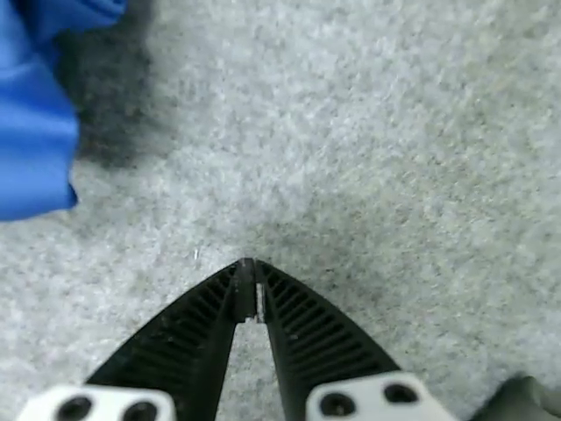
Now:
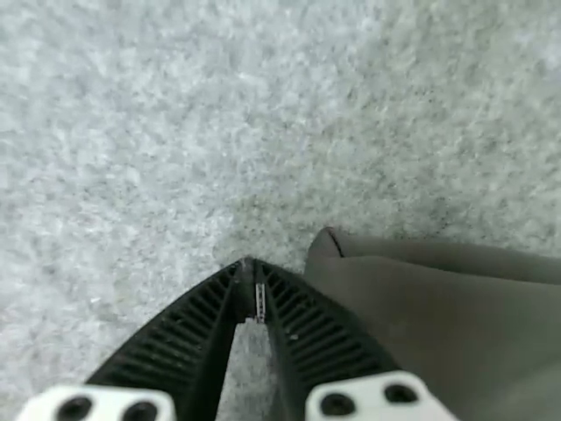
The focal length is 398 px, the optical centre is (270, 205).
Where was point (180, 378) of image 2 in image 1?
on the gripper
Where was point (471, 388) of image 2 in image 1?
out of view
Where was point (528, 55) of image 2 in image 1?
out of view
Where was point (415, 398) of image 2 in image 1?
on the gripper
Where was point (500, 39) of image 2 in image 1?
out of view
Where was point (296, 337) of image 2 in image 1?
on the gripper
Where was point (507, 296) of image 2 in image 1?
out of view
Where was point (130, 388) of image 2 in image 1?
on the gripper
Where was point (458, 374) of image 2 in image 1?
out of view
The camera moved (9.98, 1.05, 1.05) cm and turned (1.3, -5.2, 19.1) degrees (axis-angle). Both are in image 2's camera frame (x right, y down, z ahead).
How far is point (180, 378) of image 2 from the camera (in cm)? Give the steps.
Match in image 1: it moves with the camera, so can't triangulate
Depth by eye ≈ 8.1 cm
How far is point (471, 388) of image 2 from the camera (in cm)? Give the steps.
Match in image 1: out of view, so can't triangulate
Depth by eye ≈ 12.5 cm
